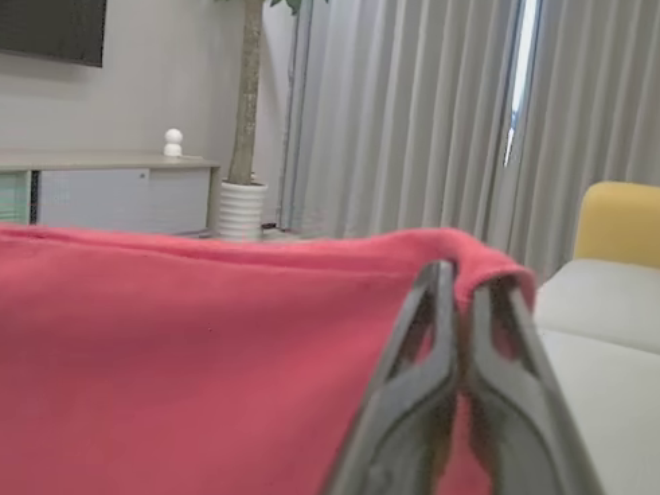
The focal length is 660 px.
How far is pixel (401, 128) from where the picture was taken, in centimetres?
Approx. 392.6 centimetres
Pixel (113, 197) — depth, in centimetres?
Approx. 279.8 centimetres
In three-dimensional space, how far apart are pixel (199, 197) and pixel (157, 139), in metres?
Approx. 0.386 metres
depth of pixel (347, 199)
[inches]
Approx. 163.2 inches
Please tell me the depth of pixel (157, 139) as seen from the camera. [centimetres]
Approx. 337.8 centimetres
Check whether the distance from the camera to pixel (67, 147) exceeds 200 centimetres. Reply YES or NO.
YES
